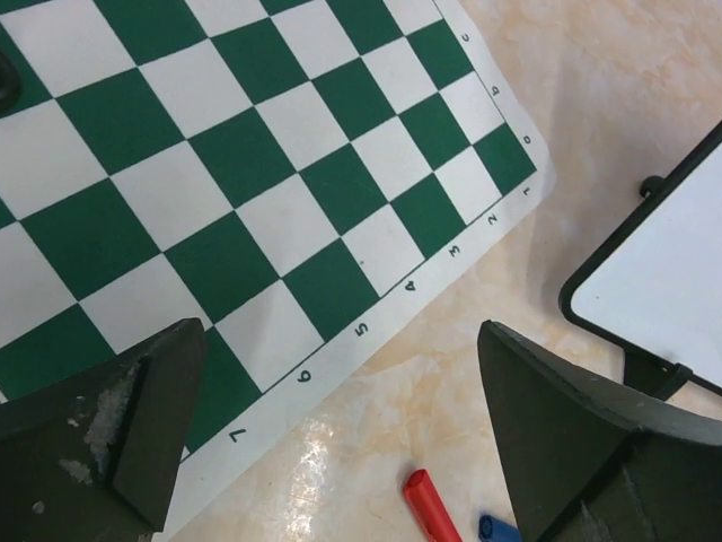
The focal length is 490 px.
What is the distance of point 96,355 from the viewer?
17.9cm

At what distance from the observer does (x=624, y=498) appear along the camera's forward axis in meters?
0.074

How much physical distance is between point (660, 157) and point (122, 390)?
42.9cm

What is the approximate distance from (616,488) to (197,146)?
0.647 ft

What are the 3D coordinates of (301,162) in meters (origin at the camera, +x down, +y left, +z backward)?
(-0.053, 0.029, -0.236)

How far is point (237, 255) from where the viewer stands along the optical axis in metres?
0.213

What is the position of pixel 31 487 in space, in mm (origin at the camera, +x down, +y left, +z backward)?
(30, 45, -64)

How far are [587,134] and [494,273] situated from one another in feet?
0.476

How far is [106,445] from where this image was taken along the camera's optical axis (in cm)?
8.5

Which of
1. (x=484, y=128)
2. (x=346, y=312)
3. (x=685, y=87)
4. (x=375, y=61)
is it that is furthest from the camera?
(x=685, y=87)

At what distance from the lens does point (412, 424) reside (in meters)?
0.242

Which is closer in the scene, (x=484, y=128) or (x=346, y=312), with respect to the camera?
(x=346, y=312)

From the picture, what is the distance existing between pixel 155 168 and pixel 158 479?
0.450 ft

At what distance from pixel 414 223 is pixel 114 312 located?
0.153 metres

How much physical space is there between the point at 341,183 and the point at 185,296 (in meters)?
0.095

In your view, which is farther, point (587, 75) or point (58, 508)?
point (587, 75)

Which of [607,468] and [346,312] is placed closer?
[607,468]

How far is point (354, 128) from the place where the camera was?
0.255 m

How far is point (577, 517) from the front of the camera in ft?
0.290

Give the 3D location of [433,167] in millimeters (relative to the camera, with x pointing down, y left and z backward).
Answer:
(-58, -40, -276)

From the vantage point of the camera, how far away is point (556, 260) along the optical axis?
31.4cm

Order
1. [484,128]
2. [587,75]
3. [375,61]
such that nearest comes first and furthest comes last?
[375,61] → [484,128] → [587,75]

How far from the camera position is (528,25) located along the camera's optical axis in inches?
13.52
